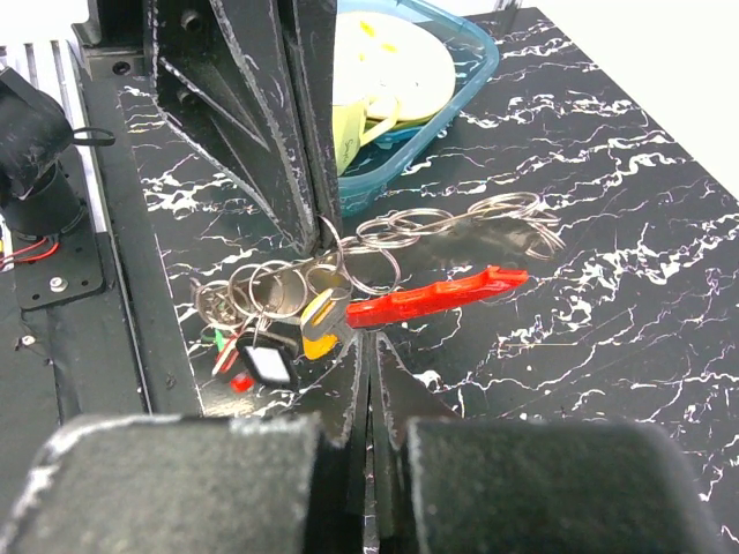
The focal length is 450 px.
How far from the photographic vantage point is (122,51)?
0.497ft

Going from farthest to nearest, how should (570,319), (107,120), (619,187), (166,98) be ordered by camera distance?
(619,187) → (107,120) → (570,319) → (166,98)

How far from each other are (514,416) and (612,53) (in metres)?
0.61

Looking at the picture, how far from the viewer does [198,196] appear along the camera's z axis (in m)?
0.49

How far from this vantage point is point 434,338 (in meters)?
0.44

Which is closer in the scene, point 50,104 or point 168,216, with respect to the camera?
point 50,104

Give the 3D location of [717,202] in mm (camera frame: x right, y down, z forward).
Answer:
(454, -105, 590)

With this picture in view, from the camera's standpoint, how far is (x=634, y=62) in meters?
0.67

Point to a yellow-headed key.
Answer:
(318,327)

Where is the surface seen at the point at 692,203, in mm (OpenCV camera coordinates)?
(415, -102, 583)

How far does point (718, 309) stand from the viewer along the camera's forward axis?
49.9 centimetres

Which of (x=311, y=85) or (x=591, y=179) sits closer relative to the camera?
(x=311, y=85)

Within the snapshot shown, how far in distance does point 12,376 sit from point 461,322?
0.40 metres

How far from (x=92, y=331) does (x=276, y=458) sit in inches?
17.01

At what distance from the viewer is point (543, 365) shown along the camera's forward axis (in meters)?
0.44

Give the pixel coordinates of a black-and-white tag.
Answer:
(268, 365)

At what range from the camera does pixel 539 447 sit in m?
0.03

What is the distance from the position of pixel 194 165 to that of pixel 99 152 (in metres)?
0.11

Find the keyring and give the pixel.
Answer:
(445, 221)

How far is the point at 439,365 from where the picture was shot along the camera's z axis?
42.5 centimetres
